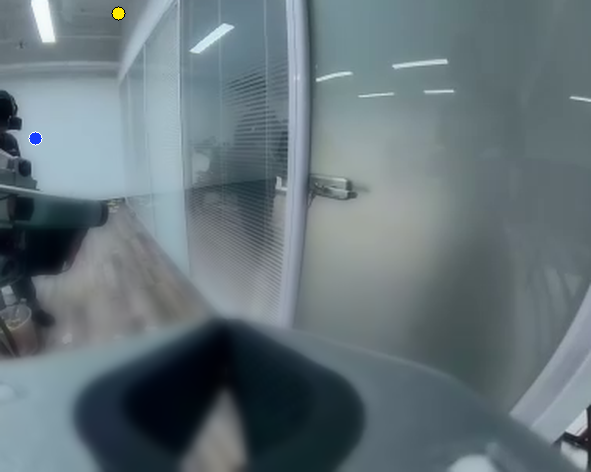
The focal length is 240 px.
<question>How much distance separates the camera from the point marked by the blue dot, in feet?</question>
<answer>7.3 ft.</answer>
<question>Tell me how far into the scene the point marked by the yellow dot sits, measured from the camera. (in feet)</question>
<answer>7.1 ft.</answer>
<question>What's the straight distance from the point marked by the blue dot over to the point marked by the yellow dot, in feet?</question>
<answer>9.0 ft.</answer>
